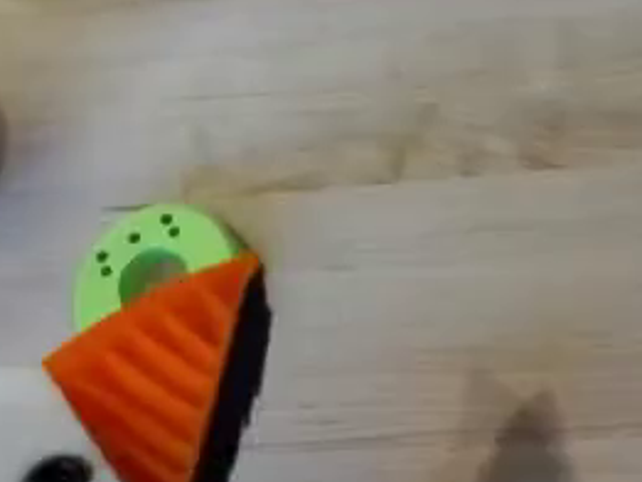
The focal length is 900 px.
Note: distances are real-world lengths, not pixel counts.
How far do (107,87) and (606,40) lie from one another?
290mm

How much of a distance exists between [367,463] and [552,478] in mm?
87

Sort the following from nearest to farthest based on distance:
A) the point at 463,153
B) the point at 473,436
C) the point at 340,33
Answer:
1. the point at 473,436
2. the point at 463,153
3. the point at 340,33

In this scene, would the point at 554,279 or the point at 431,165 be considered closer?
the point at 554,279

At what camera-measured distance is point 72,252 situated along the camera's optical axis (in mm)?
520

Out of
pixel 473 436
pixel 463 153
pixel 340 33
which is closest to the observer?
pixel 473 436

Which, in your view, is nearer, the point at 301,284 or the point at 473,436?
the point at 473,436

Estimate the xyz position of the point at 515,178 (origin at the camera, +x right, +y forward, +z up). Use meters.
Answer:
(0.100, 0.455, 0.032)

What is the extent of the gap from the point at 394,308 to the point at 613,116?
15.1cm

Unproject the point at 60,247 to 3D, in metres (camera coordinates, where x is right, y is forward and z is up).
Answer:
(-0.140, 0.524, -0.003)

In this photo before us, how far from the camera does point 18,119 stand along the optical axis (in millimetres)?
565

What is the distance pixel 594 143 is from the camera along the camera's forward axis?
44.8 cm

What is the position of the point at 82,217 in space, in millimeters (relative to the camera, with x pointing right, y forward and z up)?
(-129, 526, 13)

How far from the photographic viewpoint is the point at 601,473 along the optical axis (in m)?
0.393

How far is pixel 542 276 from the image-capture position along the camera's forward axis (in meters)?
0.433

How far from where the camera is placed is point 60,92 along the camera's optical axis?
22.16 inches

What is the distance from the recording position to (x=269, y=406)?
17.85 inches

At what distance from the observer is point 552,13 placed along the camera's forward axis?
18.95 inches

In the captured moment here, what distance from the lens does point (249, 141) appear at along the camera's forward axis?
1.677 ft

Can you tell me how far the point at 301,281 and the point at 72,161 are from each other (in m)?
0.162

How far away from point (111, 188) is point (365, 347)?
7.03 inches

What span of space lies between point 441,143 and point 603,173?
3.44 inches
